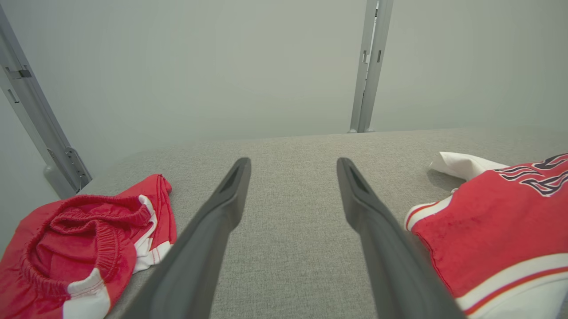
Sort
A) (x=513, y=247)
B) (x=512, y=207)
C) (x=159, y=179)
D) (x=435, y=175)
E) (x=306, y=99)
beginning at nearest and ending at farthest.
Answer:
(x=513, y=247)
(x=512, y=207)
(x=159, y=179)
(x=435, y=175)
(x=306, y=99)

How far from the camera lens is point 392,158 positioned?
0.352m

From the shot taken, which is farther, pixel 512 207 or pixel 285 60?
pixel 285 60

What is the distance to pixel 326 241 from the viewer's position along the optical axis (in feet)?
0.734

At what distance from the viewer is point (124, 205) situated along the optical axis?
0.797 feet

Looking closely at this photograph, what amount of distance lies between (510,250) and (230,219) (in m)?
0.232

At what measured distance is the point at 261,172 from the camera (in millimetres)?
329

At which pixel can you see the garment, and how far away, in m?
(488,221), 0.184 m

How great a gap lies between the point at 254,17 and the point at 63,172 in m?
0.806

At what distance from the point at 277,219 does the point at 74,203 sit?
217mm

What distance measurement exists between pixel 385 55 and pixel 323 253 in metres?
0.652

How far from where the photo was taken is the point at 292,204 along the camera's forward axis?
0.269 m

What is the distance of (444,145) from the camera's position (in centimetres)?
39.2

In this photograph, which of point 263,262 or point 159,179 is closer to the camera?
point 263,262

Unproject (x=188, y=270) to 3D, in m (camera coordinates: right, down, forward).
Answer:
(-0.026, 0.032, 0.058)

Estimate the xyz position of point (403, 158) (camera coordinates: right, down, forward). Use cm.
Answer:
(19.6, 0.9, 35.2)

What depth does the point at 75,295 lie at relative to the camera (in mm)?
161

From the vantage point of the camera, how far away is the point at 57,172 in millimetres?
599
